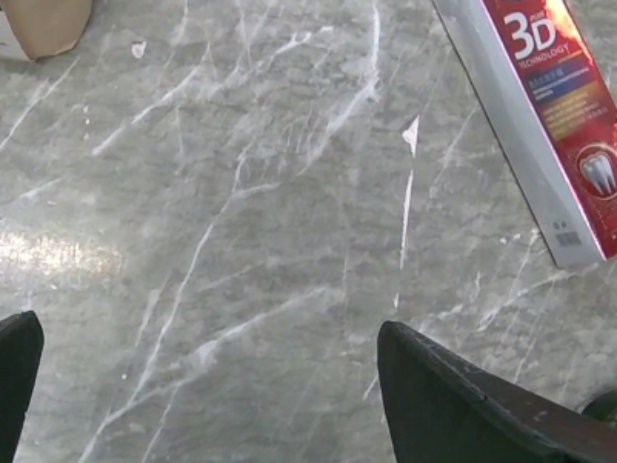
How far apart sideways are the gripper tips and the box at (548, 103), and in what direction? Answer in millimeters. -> Probably 194 millimeters to the right.
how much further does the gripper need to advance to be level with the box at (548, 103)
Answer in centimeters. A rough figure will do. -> It's 22 centimeters.
